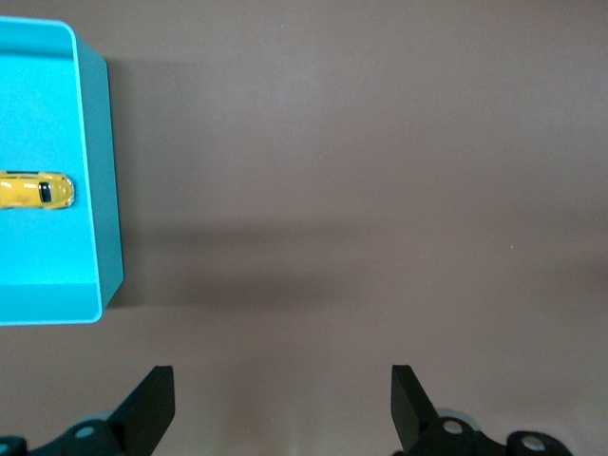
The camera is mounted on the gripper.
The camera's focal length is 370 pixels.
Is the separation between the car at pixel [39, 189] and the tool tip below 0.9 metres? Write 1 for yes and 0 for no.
1
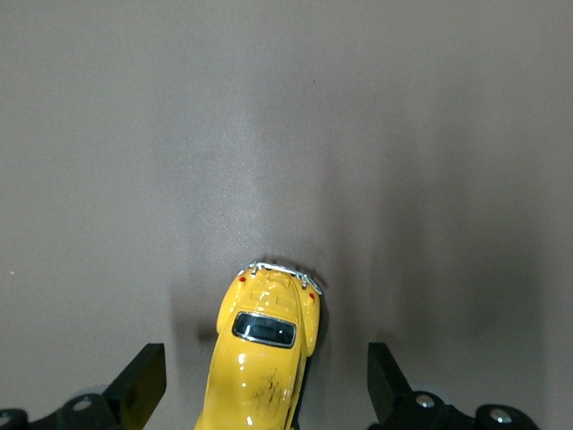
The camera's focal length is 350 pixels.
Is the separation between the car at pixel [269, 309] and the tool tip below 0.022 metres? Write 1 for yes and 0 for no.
0
